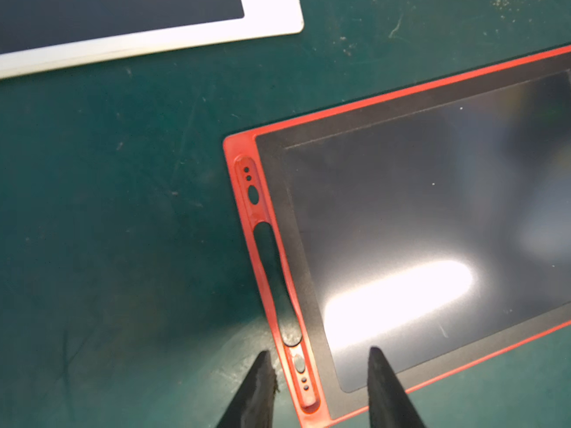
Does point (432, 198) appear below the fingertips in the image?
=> No.
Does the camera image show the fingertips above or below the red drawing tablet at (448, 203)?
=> Below.
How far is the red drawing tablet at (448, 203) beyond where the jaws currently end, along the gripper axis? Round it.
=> About 0.08 m.
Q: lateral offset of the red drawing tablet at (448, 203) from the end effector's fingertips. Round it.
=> Right by 0.07 m.
